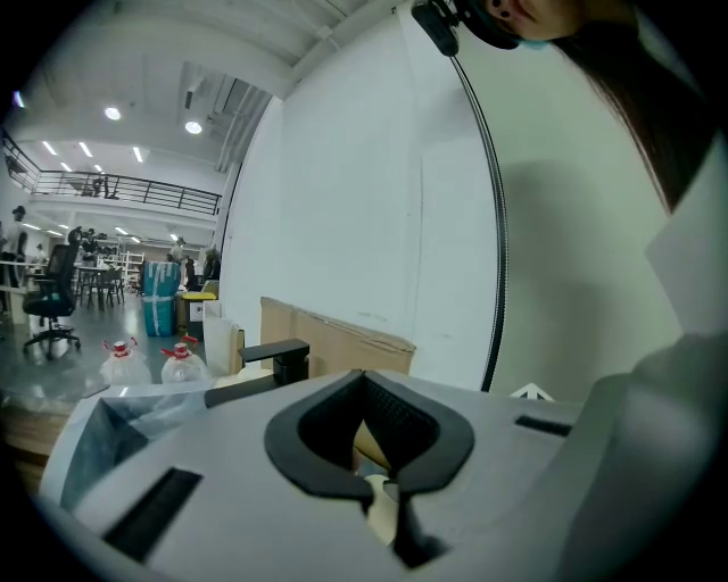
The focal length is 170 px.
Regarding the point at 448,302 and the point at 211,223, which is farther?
the point at 211,223

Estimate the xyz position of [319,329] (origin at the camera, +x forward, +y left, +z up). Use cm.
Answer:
(33.7, 8.8, -8.4)

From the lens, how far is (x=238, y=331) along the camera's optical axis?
2.818ft

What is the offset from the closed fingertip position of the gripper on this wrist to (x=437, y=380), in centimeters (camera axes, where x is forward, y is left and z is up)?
(8.2, -8.7, -6.4)

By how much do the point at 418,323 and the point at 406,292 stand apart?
45 millimetres

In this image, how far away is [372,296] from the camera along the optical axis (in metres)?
0.279

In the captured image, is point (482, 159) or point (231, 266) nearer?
point (482, 159)

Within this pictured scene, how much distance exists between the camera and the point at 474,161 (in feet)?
0.540

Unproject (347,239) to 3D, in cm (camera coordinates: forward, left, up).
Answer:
(33.1, 3.0, 9.7)

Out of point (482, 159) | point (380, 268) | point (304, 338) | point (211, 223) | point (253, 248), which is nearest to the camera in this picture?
point (482, 159)

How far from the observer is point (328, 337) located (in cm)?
31.4

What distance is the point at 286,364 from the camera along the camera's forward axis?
0.755 feet

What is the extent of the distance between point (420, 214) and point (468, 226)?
0.072 m

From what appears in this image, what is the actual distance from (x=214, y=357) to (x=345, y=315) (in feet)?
3.956

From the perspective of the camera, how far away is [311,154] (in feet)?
1.643

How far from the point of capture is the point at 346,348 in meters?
0.278

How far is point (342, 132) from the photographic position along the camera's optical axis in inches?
14.89

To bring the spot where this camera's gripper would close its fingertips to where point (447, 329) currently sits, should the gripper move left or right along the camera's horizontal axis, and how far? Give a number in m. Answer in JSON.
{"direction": "right", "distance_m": 0.094}

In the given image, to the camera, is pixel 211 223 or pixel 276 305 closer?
pixel 276 305

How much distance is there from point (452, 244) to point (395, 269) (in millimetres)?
88

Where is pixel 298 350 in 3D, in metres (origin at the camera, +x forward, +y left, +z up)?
(0.240, 0.096, -0.094)

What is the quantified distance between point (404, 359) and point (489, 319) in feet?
0.372

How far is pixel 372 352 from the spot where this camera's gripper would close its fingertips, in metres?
0.136

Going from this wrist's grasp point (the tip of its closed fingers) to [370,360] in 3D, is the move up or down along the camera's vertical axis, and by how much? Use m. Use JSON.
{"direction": "down", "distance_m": 0.055}

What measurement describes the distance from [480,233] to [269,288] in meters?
0.671

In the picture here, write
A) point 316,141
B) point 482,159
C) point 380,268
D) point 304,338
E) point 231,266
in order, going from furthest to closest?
point 231,266 > point 316,141 > point 304,338 > point 380,268 > point 482,159

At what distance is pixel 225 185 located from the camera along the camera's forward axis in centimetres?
458.4
